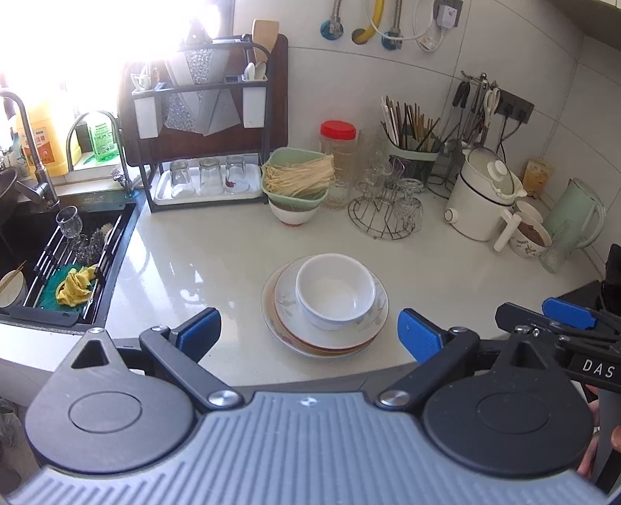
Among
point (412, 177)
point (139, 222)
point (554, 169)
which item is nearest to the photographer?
point (139, 222)

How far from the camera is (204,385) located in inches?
2.49

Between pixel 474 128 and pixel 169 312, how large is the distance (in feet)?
2.873

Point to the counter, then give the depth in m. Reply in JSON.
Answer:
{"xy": [202, 248], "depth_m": 0.565}

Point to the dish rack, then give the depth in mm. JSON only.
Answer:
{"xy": [202, 128], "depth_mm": 550}

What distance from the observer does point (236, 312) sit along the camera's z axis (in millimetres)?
470

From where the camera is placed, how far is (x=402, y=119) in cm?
71.6

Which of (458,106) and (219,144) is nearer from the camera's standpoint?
(219,144)

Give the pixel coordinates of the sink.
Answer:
[58,248]

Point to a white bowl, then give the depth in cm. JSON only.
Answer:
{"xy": [335, 289], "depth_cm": 47.8}

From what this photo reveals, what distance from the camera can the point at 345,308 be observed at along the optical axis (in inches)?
17.90

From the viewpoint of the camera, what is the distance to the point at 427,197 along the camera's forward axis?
0.813m

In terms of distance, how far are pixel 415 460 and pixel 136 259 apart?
0.609 metres

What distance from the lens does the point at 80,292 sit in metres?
0.489

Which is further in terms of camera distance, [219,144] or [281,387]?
[219,144]

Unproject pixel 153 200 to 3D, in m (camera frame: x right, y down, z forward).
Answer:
(-0.381, -0.105, 0.633)

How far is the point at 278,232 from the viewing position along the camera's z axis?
0.626 metres

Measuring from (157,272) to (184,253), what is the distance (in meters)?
0.069

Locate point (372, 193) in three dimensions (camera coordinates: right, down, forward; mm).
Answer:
(151, -120, 687)

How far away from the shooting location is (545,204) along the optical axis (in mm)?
945

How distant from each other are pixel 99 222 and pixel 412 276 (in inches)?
30.40

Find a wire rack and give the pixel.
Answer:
[382, 223]
